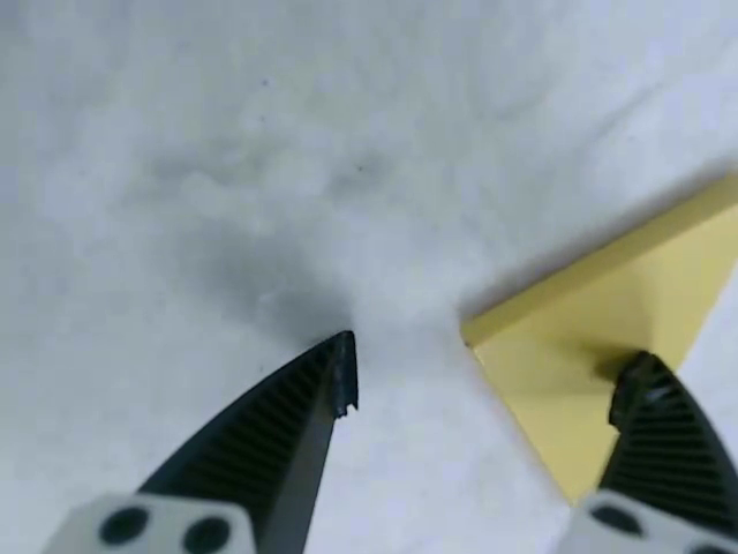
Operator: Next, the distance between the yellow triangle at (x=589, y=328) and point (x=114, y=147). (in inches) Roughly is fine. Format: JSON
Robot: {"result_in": 5}
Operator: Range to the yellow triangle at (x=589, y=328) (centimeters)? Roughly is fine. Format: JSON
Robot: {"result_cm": 14}
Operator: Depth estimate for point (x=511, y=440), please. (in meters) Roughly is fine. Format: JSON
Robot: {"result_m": 0.16}
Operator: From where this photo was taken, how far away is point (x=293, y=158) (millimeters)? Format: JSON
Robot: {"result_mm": 121}
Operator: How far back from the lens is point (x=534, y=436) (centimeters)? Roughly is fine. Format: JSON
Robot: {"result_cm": 15}
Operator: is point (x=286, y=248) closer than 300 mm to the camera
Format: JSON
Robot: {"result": true}
